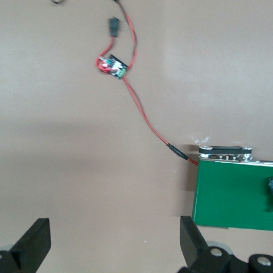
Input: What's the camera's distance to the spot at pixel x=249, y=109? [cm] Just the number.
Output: 51.3
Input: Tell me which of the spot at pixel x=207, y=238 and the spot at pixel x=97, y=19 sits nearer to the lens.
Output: spot at pixel x=97, y=19
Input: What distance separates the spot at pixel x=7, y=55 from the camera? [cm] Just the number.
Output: 50.3
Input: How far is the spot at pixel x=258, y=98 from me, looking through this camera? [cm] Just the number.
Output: 50.8
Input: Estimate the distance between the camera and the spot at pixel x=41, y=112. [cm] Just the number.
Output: 52.5
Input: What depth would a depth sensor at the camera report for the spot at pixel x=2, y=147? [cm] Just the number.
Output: 54.3
